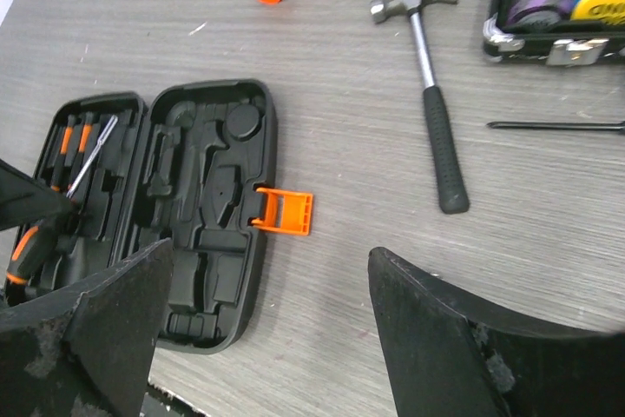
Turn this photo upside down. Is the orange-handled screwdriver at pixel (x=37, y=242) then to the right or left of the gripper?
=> Right.
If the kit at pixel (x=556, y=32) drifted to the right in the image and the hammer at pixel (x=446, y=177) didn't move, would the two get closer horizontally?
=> No.
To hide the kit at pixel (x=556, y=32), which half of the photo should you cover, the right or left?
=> Right.
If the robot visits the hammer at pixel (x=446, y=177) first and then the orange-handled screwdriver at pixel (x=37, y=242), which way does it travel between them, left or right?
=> Left.
